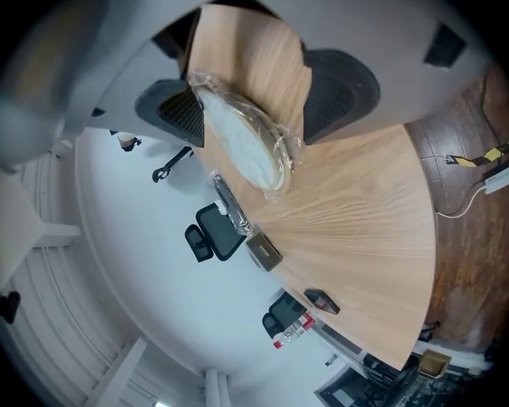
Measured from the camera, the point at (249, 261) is 1.54 metres away.
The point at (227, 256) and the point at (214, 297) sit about 0.89 metres from each other.
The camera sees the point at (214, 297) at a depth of 1.35 metres.
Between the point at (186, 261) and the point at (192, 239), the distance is 0.56 metres.
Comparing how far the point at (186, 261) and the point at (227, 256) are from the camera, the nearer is the point at (227, 256).
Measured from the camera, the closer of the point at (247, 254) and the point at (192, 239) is the point at (192, 239).
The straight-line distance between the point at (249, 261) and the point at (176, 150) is 1.84 metres.
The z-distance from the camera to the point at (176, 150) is 1.57 metres.
